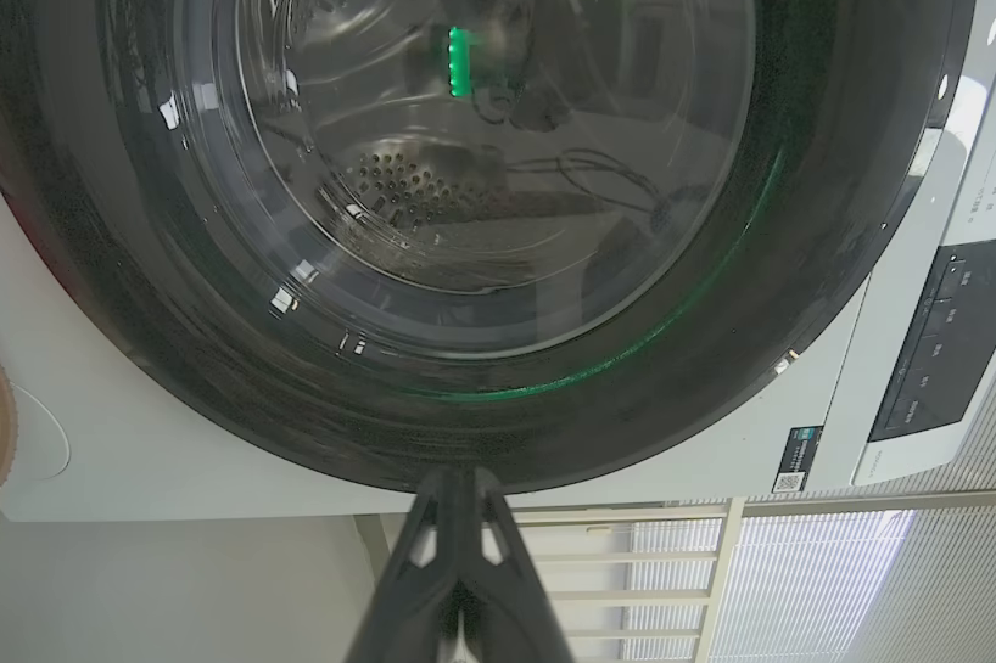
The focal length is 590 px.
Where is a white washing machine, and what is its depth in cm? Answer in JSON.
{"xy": [211, 476], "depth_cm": 45.6}
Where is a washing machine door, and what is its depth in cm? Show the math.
Pixel: (63, 237)
Opposite edges: (22, 225), (895, 225)
Size in pixels = 895 - 22 = 873 px
True size ~ 45.1 cm
Distance from the camera = focal length * true size / size in pixels = 590 * 45.1 / 873 = 30.5 cm
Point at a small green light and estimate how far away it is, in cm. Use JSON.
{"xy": [458, 61], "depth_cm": 32.1}
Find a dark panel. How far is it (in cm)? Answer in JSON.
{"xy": [957, 335], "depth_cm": 38.5}
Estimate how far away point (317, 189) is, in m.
0.36
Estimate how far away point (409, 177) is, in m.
0.35
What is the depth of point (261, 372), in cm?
36.4
